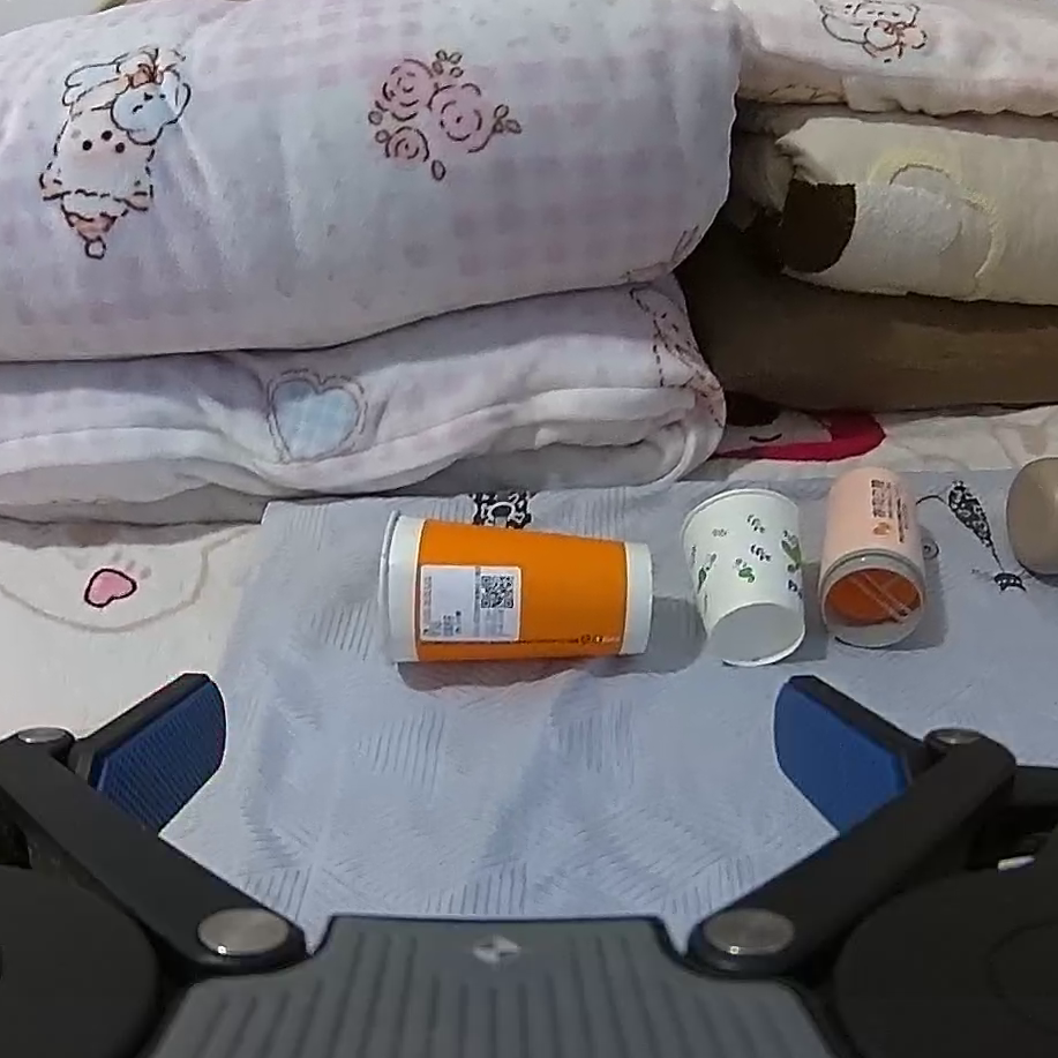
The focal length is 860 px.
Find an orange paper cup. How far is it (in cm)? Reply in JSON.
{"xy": [464, 588], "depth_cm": 42.1}
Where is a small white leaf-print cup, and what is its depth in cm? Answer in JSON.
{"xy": [745, 532], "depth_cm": 45.3}
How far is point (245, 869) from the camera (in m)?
0.35
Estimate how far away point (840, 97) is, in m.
0.59
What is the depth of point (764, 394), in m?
0.67
